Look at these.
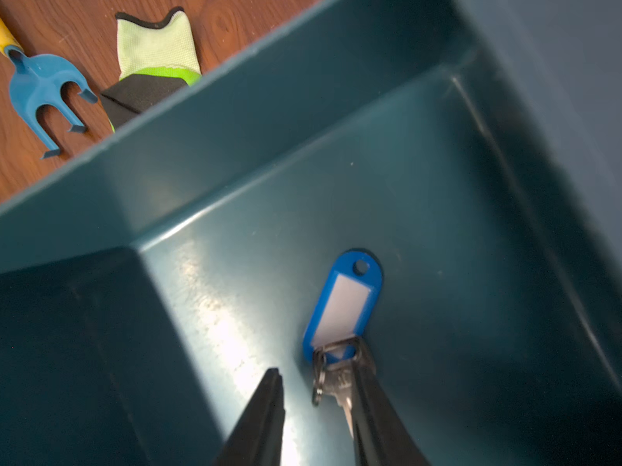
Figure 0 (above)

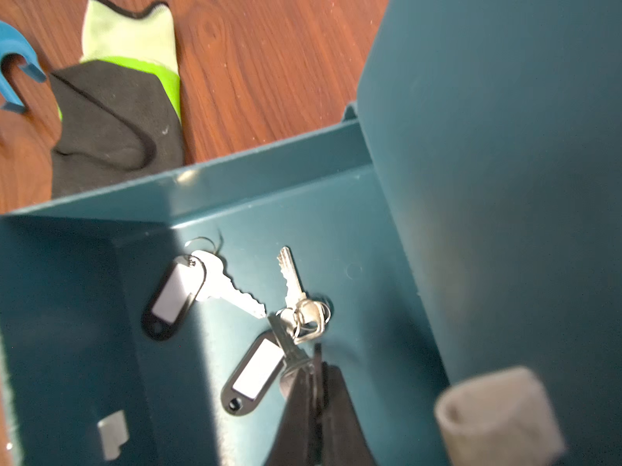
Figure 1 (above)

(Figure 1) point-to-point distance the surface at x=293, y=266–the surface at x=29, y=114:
11in
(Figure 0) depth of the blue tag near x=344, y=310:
4in
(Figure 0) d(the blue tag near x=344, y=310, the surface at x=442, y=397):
2in
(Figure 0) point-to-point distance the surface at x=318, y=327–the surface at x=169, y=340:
3in
